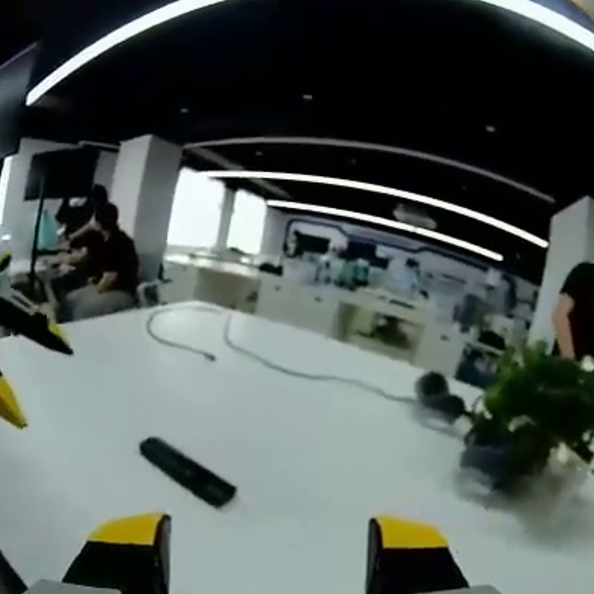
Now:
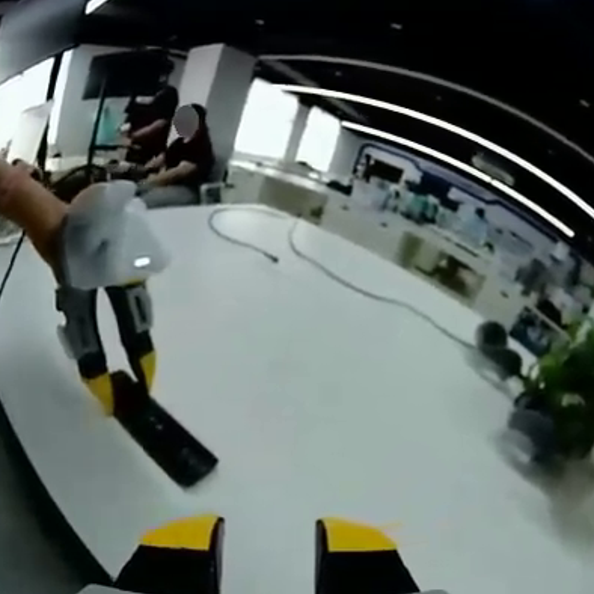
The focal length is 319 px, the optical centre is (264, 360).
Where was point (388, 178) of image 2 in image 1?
[316, 250]
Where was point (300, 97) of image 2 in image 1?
[226, 181]
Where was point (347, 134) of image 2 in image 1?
[273, 213]
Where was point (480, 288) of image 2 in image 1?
[420, 338]
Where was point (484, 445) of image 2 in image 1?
[441, 489]
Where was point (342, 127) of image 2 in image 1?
[268, 206]
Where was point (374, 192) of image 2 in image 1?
[305, 267]
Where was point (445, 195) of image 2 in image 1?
[373, 254]
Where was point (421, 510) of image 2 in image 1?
hidden
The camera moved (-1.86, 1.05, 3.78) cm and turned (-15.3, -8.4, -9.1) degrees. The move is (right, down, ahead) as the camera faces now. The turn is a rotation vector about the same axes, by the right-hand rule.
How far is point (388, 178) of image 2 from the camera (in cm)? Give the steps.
In image 1: (316, 250)
Lens distortion: too large to triangulate
Depth ≈ 407.5 cm
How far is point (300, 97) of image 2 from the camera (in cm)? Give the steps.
In image 1: (226, 181)
Lens distortion: too large to triangulate
Depth ≈ 371.8 cm
